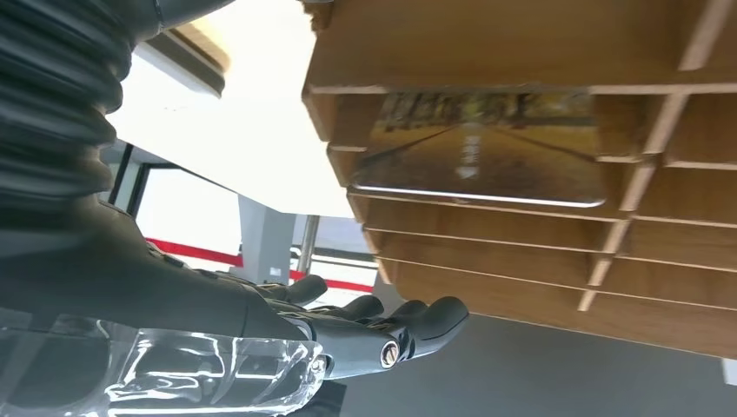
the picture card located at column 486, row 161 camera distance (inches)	3.8
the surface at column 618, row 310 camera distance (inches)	7.6
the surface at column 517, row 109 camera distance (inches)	4.2
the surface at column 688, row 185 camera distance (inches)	5.1
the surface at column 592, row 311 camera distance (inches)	7.8
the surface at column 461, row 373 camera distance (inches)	12.5
